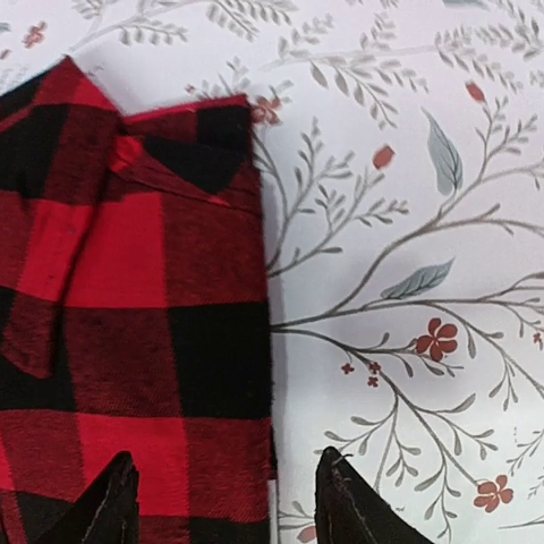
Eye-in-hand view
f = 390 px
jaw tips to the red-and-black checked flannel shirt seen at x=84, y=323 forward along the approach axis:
42 mm
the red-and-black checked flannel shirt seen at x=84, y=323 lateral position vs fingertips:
47 mm left
